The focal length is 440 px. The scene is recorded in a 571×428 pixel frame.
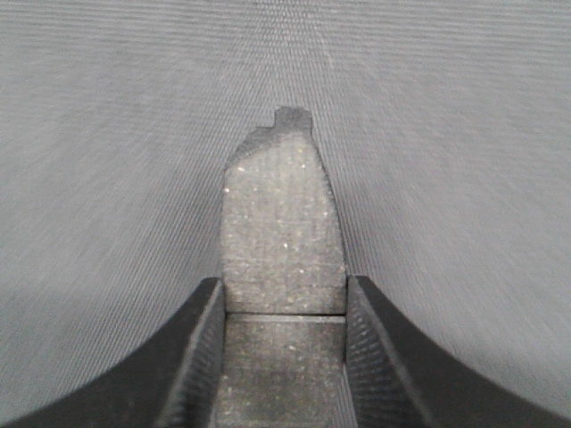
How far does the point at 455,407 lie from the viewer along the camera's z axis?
0.205 feet

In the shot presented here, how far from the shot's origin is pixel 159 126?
0.178 m

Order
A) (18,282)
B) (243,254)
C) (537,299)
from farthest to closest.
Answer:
(18,282) → (537,299) → (243,254)

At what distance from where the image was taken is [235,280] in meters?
0.118

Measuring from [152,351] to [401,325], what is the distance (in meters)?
0.049

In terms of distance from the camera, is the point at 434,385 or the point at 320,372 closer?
the point at 434,385

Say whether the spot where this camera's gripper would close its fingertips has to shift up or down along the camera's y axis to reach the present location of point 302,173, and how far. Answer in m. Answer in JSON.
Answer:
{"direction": "up", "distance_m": 0.037}

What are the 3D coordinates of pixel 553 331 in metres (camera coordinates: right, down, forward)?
(0.095, 0.046, 0.156)

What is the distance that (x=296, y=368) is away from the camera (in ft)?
0.394

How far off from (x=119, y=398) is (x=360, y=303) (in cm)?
5.5

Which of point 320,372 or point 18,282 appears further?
point 18,282

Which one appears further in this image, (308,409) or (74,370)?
(74,370)

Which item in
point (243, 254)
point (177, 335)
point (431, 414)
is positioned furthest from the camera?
point (243, 254)

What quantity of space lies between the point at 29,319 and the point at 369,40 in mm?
175

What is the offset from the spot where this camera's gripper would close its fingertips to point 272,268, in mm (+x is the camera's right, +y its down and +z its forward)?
(-3, -12, -3)

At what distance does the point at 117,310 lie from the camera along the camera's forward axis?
0.577ft

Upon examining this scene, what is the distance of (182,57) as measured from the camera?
0.179 m

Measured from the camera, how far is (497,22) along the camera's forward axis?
0.165m

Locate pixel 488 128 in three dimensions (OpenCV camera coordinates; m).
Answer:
(0.075, -0.026, 0.163)

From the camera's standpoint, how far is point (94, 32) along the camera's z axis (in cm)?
18.4

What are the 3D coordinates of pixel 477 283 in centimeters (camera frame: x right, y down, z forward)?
(7.0, 3.0, 16.0)

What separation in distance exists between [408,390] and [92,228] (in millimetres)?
148

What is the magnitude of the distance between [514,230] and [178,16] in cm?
15.3

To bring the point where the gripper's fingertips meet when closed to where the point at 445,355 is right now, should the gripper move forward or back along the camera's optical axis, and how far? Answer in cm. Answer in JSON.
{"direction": "back", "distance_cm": 4.1}

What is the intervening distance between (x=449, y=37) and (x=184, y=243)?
12.8 centimetres

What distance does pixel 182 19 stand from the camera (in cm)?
18.0

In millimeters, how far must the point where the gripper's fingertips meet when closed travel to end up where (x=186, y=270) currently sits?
66
